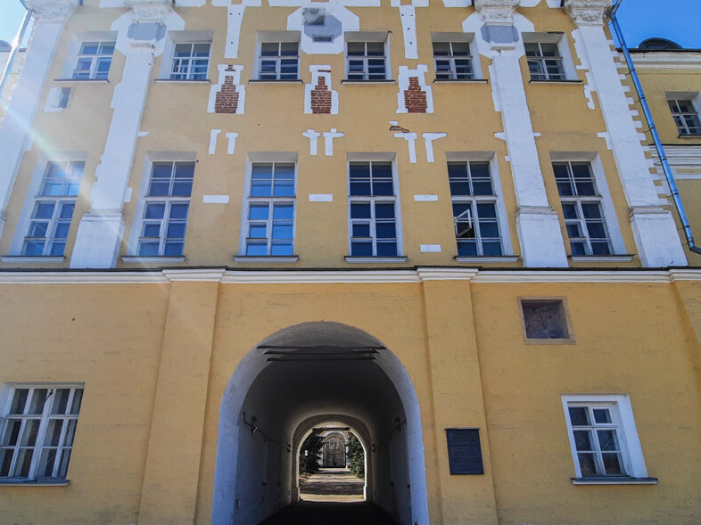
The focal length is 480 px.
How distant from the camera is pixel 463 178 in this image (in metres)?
9.55

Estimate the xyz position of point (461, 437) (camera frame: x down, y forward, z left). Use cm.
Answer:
(251, 692, -158)

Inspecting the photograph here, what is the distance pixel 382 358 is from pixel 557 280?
10.4 ft

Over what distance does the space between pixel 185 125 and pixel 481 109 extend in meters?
5.96

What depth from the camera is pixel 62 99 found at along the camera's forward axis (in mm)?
9896

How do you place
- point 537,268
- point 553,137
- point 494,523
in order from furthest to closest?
point 553,137 > point 537,268 > point 494,523

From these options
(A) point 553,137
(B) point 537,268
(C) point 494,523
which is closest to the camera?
(C) point 494,523

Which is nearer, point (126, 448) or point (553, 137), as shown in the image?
point (126, 448)

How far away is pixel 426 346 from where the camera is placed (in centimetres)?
753

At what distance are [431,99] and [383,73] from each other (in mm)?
1372

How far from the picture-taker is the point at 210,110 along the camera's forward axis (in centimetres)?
977

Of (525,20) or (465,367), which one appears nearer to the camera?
(465,367)

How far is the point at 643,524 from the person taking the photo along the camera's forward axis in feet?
22.0

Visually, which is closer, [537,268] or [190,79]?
[537,268]

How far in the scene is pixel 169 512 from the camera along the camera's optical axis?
6.33 m

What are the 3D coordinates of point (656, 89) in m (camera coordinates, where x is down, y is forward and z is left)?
(-4.48, 13.01, -7.95)

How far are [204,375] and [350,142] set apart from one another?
17.0 ft

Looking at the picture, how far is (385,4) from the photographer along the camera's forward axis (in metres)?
11.3

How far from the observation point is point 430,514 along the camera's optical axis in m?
6.66

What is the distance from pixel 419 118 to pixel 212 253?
4.87 m

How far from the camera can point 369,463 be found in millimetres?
18812

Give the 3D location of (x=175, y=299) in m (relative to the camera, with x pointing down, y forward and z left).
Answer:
(0.60, 7.53, 2.78)

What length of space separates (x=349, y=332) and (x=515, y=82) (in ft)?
21.1
